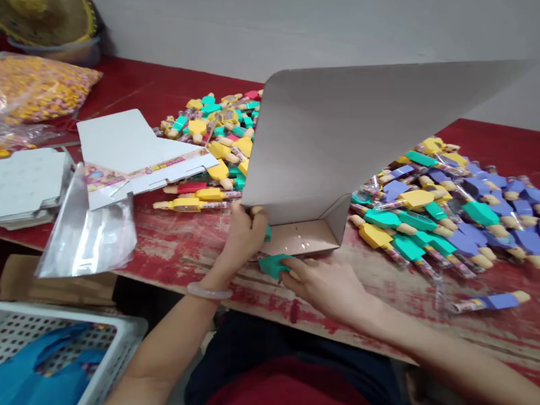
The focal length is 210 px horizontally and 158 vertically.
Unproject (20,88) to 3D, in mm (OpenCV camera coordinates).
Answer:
(-850, -515, 651)

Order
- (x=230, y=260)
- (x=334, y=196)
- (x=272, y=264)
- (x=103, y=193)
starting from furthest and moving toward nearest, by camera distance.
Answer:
(x=103, y=193) > (x=334, y=196) > (x=272, y=264) > (x=230, y=260)

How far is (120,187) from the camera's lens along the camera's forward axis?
1.538 ft

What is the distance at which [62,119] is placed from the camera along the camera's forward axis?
26.90 inches

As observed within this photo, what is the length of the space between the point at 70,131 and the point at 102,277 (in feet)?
2.086

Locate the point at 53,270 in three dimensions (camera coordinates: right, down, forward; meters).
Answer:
(-0.420, 0.173, 0.399)

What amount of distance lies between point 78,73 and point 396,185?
4.089 feet

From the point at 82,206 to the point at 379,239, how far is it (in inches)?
28.44

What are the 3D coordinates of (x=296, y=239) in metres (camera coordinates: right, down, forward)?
(0.059, 0.112, 0.500)

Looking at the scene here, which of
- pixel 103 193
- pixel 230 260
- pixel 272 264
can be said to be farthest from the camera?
pixel 103 193

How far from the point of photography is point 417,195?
0.565 metres

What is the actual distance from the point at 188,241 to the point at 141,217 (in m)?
0.149

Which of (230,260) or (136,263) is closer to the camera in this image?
(230,260)

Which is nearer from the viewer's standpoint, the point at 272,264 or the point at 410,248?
the point at 272,264

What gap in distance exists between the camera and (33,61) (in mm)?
660

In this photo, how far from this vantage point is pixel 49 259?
0.403 m

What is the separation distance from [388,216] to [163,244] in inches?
21.79

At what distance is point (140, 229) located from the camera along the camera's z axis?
0.505 metres

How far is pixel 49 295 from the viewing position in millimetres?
607

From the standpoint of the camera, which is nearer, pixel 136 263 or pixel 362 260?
pixel 136 263

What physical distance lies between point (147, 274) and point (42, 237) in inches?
11.35

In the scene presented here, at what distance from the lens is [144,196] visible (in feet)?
1.811

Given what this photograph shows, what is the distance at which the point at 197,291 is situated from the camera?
1.018ft
